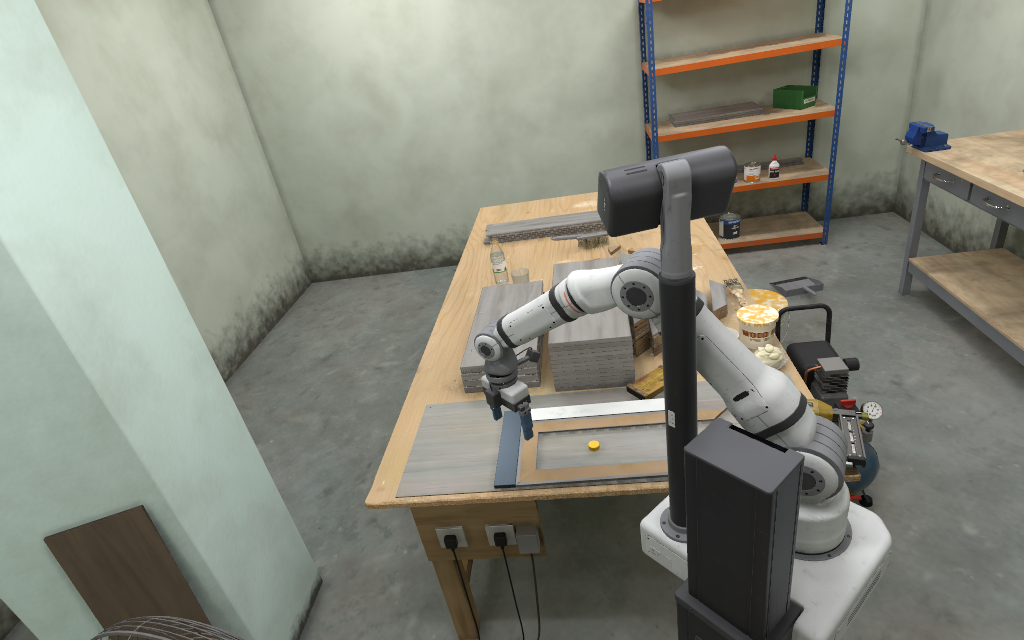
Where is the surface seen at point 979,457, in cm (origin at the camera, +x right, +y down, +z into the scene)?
(188.7, 55.5, 232.7)

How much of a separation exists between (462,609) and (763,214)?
3.859m

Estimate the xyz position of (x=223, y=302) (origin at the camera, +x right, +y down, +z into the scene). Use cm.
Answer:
(-197.5, -12.0, 394.6)

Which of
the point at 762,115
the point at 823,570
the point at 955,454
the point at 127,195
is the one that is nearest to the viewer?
the point at 823,570

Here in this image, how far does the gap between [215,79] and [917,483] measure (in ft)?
15.665

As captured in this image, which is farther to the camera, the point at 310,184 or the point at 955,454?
the point at 310,184

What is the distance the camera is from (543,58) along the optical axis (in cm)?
413.8

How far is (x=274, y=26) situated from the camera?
417.5 cm

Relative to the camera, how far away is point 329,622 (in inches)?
85.23

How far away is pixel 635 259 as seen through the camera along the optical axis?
93.4cm

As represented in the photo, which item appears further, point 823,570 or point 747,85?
point 747,85

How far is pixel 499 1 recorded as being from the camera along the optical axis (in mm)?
3982

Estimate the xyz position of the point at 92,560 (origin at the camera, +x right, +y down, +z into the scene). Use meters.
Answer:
(-1.128, 0.647, 1.550)

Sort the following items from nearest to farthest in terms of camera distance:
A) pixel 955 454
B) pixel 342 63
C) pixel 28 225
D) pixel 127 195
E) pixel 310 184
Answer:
pixel 28 225, pixel 127 195, pixel 955 454, pixel 342 63, pixel 310 184

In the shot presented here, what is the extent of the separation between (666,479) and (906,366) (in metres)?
2.146

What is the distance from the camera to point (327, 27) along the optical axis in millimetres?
4150

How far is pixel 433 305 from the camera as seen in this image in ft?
14.392

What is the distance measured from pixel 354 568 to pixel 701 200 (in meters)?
2.163

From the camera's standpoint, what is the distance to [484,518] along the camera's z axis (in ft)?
5.500

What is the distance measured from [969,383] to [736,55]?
7.524ft

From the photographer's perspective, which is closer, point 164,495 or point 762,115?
point 164,495

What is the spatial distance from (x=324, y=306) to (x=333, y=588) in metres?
2.809

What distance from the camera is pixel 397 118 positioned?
4.428 metres
